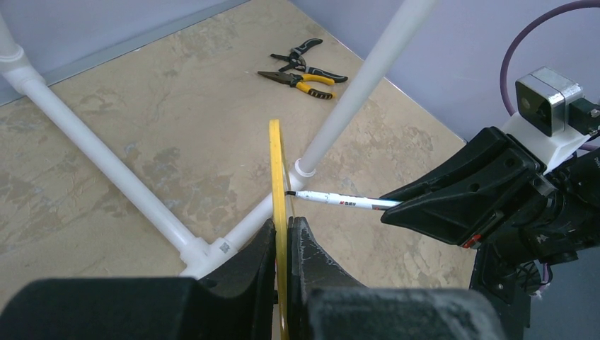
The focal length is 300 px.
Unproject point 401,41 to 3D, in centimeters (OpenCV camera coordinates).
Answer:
(8.6, -11.7, 26.9)

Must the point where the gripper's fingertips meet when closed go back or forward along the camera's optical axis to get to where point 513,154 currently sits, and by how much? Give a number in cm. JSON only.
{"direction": "forward", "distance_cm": 9.2}

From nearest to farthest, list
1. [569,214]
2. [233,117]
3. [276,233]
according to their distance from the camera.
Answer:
[276,233] < [569,214] < [233,117]

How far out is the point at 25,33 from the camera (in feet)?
1.285

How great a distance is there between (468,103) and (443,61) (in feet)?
0.401

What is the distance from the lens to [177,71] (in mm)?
515

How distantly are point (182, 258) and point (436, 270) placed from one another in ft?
1.342

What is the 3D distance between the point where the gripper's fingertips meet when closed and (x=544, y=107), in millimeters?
216

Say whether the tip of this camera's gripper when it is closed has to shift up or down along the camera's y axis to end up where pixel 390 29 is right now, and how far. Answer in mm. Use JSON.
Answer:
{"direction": "up", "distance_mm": 150}

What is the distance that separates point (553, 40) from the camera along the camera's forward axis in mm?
579

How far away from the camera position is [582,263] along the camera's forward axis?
2.214ft

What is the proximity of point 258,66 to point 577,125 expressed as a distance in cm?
50.4

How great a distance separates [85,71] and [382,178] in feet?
1.707

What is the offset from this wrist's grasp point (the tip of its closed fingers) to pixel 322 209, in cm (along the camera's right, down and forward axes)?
(3.6, 3.4, 34.1)

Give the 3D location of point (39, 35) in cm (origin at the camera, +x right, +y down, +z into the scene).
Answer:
(-35.9, -18.5, 40.7)

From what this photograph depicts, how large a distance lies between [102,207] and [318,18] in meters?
0.693

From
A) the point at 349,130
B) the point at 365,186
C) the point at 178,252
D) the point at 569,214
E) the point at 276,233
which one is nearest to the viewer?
the point at 276,233

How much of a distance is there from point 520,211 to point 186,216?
0.371m

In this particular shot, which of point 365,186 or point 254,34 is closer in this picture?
point 365,186

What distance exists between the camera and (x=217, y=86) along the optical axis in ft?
1.747

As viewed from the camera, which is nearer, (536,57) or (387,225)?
(387,225)

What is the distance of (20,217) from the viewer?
0.333 meters

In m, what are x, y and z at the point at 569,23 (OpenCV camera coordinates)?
(0.487, -0.275, 0.554)

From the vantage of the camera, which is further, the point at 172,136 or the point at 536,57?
the point at 536,57

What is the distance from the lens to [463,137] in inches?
31.32

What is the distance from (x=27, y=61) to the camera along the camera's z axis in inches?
15.35

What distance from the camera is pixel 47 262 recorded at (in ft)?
1.061
